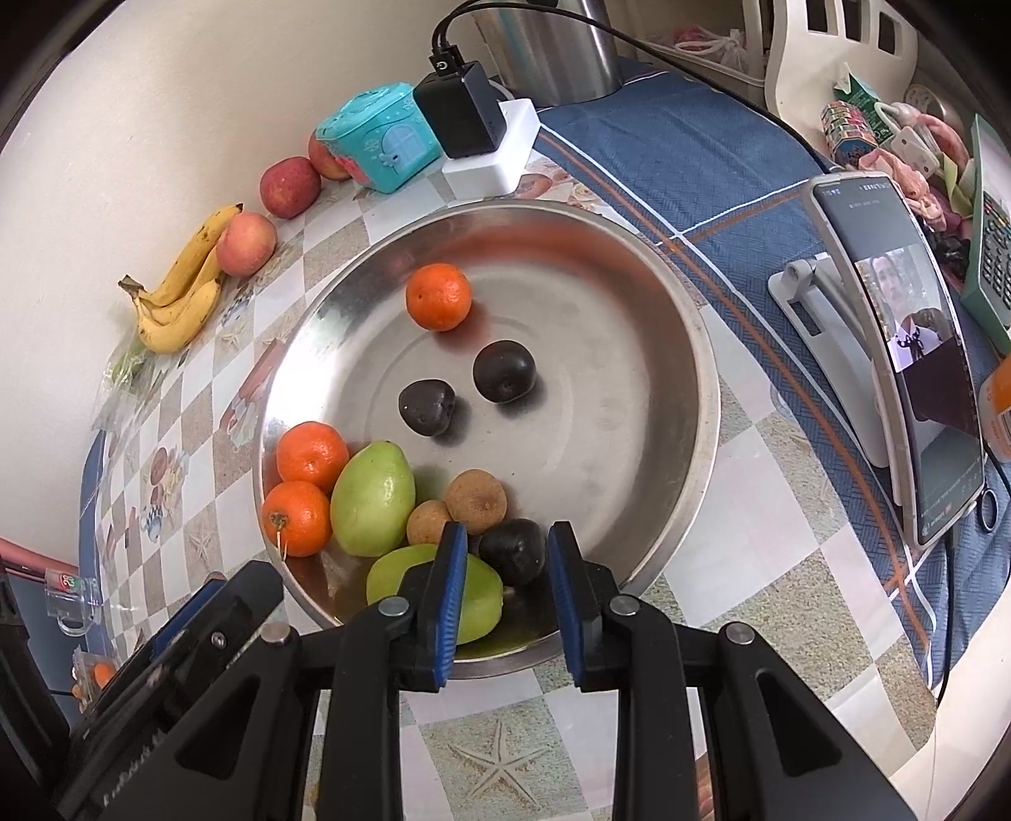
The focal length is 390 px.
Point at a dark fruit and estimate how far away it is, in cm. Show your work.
Pixel: (514, 550)
Endpoints: (499, 524), (528, 585)
Size in the image = √((528 − 499)² + (585 − 524)²) = 68 px
Actual size ≈ 2.6 cm
Depth = focal length × actual size / size in the image = 390 × 2.6 / 68 = 14.9 cm
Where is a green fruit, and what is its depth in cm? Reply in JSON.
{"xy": [373, 499], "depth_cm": 15.4}
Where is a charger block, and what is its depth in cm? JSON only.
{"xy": [490, 149], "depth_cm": 21.1}
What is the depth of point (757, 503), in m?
0.133
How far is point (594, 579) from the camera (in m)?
0.090
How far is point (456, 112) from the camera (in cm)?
18.1
